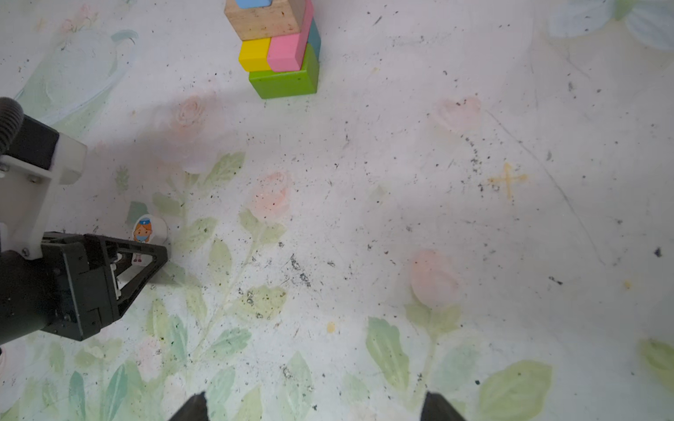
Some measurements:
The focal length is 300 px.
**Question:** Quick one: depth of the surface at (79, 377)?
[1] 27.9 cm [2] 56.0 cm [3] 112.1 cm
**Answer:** [1]

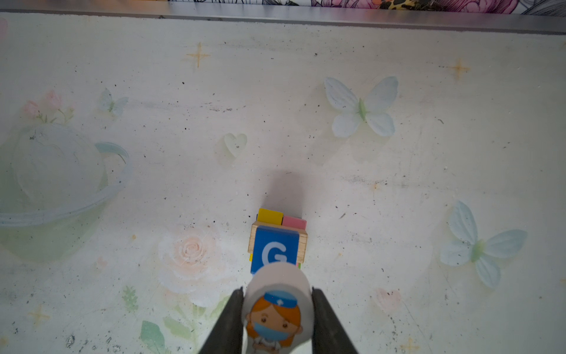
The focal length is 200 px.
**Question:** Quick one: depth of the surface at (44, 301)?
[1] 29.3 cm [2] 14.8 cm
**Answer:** [1]

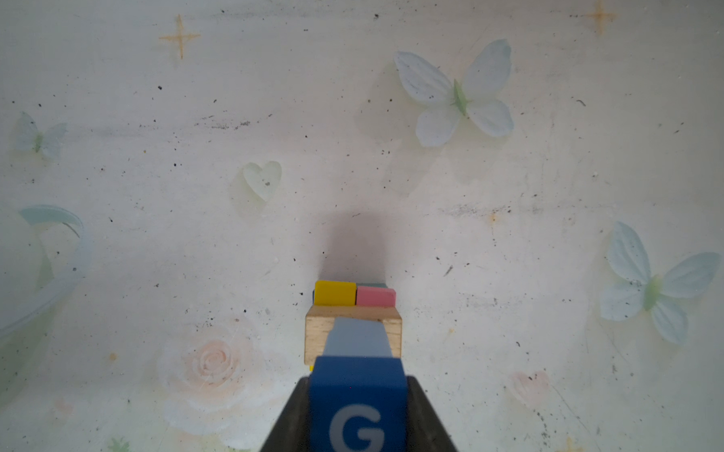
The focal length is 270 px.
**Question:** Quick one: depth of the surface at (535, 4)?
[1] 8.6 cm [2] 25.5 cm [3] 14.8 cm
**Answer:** [2]

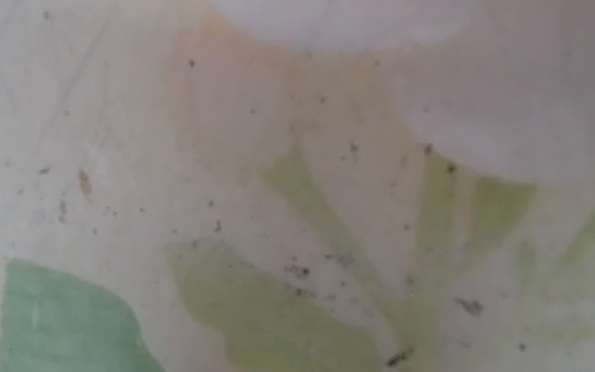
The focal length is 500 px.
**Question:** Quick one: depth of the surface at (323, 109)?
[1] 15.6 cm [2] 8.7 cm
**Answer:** [2]

